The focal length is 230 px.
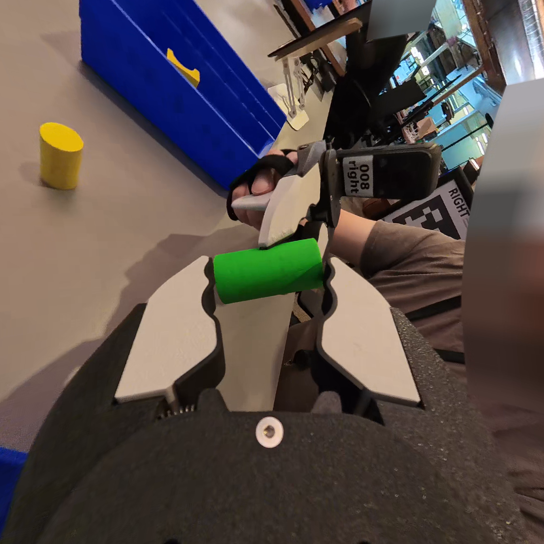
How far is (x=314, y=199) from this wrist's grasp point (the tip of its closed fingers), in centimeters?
6.5

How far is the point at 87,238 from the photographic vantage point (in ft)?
0.826

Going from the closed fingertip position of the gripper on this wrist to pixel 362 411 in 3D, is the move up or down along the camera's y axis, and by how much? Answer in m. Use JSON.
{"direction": "down", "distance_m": 0.047}

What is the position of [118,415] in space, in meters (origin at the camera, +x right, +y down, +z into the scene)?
(-0.037, 0.035, 0.055)

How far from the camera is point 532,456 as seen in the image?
0.233 m

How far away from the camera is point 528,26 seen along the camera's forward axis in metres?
3.660

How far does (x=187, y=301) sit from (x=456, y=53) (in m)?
7.299

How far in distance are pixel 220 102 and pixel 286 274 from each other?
527mm

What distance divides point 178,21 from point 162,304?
57.7 centimetres

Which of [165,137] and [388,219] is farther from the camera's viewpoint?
[388,219]

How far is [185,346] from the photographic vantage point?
0.073m

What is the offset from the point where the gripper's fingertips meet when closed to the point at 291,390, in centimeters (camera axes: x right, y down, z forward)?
(3.6, 21.8, 25.9)

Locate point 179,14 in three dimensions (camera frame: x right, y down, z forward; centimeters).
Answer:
(-16.4, -45.5, 40.4)

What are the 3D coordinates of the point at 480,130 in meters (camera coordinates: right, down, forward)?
(4.184, -2.840, 4.570)

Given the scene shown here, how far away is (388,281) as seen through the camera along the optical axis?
428 mm

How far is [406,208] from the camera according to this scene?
2.548 feet

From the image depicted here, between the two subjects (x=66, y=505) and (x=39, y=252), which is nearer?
(x=66, y=505)

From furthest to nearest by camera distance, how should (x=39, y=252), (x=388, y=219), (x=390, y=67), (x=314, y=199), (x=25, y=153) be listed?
(x=390, y=67)
(x=388, y=219)
(x=25, y=153)
(x=39, y=252)
(x=314, y=199)

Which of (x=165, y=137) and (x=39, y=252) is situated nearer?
(x=39, y=252)

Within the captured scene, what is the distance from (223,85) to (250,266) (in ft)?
1.688

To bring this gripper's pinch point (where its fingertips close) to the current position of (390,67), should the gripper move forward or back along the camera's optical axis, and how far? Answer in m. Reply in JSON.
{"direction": "forward", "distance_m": 1.379}

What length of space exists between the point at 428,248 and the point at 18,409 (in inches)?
21.91

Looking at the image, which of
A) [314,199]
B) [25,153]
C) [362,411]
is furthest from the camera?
[25,153]

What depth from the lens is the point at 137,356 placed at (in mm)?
69

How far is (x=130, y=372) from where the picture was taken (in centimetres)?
6.5

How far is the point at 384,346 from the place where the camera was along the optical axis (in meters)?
0.074

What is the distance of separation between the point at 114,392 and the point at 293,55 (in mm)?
1024
